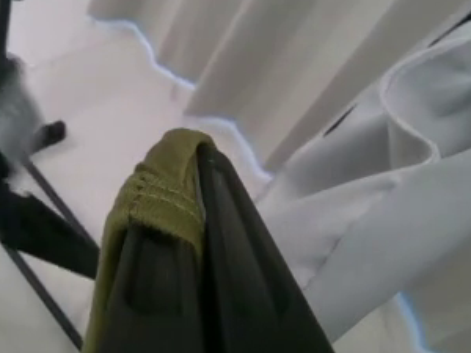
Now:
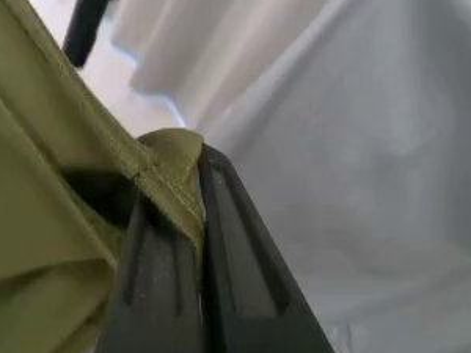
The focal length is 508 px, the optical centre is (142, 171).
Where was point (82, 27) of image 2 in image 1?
out of view
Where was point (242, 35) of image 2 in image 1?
out of view
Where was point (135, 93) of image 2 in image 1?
[97, 20]
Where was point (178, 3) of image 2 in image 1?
out of view
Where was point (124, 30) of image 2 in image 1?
out of view
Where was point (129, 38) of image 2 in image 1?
out of view
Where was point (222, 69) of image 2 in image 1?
out of view
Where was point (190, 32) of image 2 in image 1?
out of view
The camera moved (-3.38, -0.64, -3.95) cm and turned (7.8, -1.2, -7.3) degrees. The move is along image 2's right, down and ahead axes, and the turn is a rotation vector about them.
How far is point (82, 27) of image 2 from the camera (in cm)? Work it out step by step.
In image 1: out of view, so can't triangulate
Estimated depth ≈ 72.9 cm
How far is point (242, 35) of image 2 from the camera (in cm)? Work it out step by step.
In image 1: out of view, so can't triangulate
Estimated depth ≈ 124.1 cm
